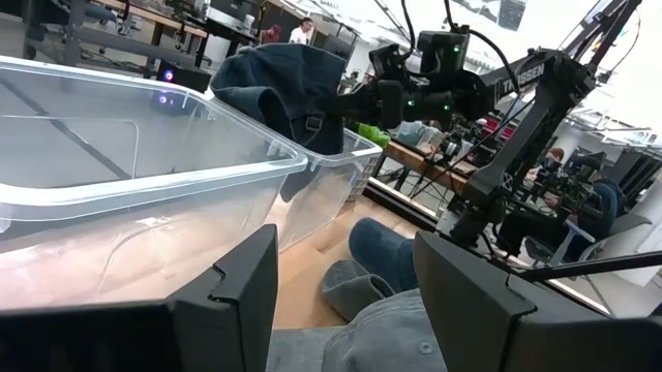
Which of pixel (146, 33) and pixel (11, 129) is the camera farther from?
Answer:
Pixel (146, 33) is farther.
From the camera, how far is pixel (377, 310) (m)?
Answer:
The camera is 0.254 metres from pixel (377, 310).
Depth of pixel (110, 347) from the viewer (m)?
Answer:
Roughly 0.040 metres from the viewpoint.
